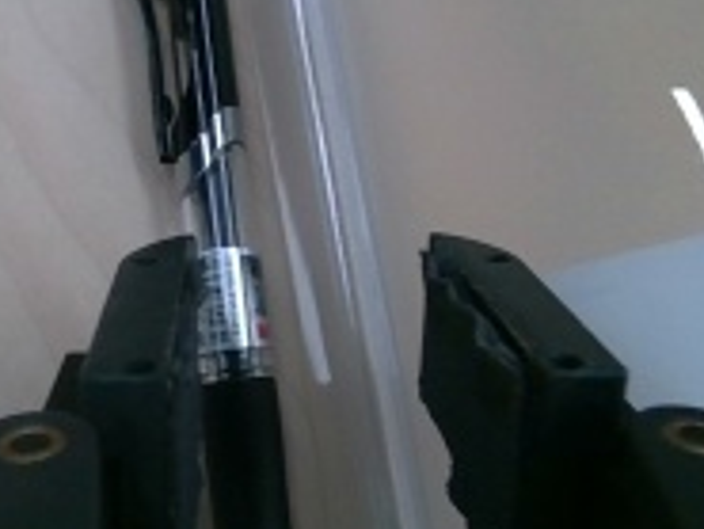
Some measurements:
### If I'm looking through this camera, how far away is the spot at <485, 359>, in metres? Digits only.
0.081

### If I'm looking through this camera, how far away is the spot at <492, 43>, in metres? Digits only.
0.169

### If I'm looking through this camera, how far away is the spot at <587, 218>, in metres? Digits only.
0.166

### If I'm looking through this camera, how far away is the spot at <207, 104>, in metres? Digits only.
0.128

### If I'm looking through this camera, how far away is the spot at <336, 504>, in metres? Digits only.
0.132

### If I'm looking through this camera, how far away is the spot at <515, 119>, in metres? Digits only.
0.166

